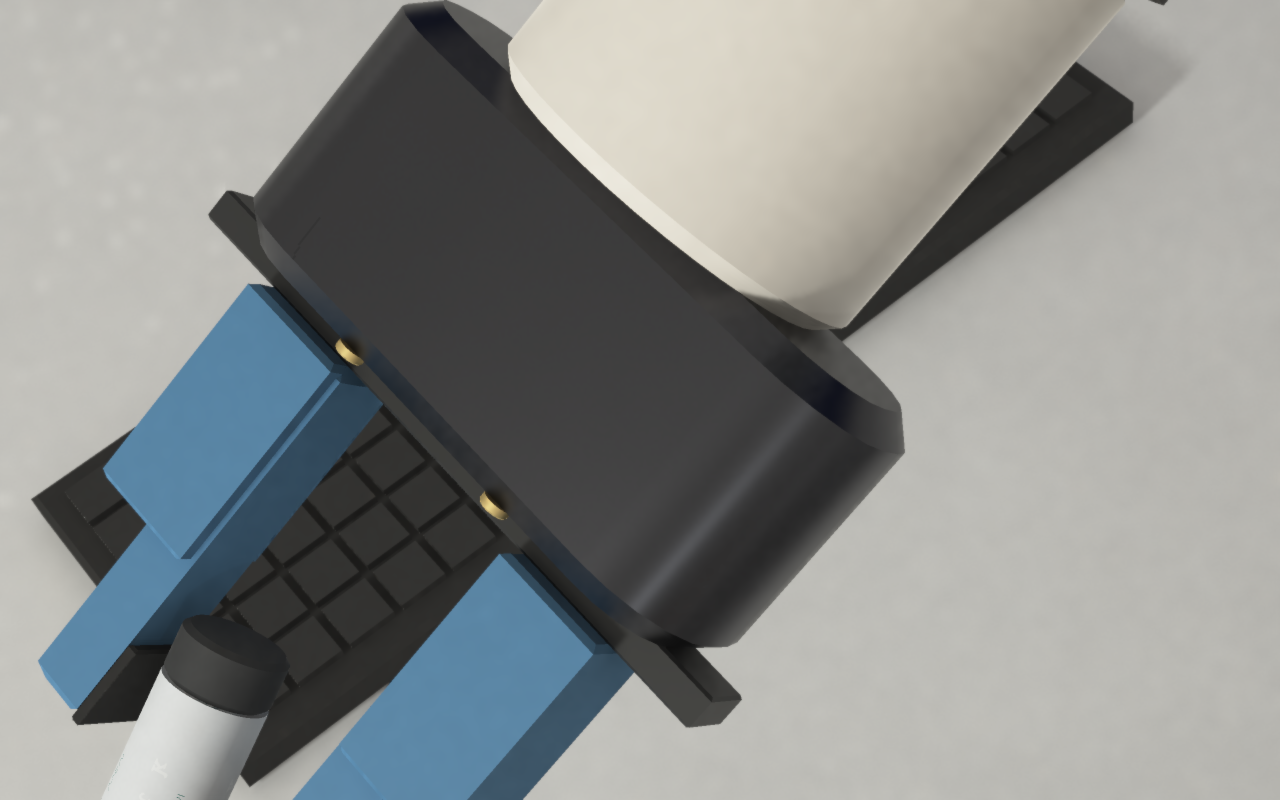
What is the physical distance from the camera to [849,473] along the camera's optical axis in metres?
0.32

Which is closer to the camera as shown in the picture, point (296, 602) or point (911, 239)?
point (911, 239)

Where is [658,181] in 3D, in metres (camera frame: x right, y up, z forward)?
(0.002, 0.029, 0.306)

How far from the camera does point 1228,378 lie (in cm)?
69.6

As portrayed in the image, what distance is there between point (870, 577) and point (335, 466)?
0.17 metres

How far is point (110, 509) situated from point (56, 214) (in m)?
0.15

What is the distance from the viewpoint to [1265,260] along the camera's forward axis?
720mm

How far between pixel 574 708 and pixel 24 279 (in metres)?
0.51

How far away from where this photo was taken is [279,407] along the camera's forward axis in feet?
1.15

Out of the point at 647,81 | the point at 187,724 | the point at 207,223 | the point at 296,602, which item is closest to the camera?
the point at 647,81

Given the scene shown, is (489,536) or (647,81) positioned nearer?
(647,81)

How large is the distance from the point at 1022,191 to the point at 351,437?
41.7 centimetres

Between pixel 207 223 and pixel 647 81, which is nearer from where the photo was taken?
pixel 647 81

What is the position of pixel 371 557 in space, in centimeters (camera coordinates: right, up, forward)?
(-8.1, -4.8, 68.9)

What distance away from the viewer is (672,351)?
1.031 ft

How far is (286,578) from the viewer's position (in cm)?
69.3

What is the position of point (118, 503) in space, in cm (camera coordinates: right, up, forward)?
(-16.4, -3.3, 71.7)

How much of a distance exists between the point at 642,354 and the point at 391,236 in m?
0.04

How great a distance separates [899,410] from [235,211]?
11.3 centimetres

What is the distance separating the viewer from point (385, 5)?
33.52 inches

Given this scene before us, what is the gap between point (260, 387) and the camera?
0.35 meters

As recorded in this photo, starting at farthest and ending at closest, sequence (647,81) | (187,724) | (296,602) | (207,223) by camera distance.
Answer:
(207,223) > (296,602) > (187,724) > (647,81)

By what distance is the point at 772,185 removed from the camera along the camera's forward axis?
306mm
